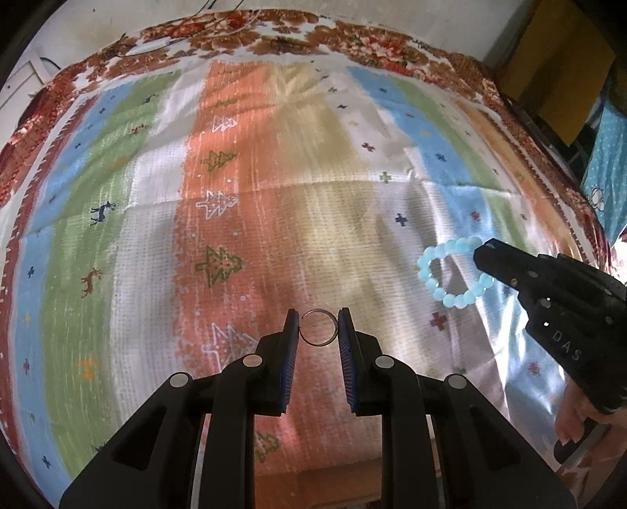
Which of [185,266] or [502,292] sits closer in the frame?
[185,266]

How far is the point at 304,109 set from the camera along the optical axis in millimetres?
319

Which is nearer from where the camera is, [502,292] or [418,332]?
[418,332]

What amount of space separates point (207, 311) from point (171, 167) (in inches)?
6.94

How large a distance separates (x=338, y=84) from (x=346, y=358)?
47.7 cm

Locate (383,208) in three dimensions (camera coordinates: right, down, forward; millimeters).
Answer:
(72, -56, 255)

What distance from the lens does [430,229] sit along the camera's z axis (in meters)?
0.256

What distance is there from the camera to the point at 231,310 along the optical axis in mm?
179

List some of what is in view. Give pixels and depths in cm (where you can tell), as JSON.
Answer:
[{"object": "thin metal ring", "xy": [318, 328]}, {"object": "striped tablecloth", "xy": [274, 165], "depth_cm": 25.3}]

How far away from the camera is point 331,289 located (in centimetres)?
20.5

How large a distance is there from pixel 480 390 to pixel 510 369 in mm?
68

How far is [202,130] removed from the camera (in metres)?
0.260

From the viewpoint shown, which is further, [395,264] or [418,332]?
[395,264]

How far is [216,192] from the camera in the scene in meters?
0.226

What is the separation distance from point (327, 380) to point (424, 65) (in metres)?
0.964

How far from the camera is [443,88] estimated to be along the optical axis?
0.563 m

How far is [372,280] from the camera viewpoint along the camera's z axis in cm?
21.6

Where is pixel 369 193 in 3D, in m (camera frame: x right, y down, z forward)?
(0.058, -0.073, 0.258)
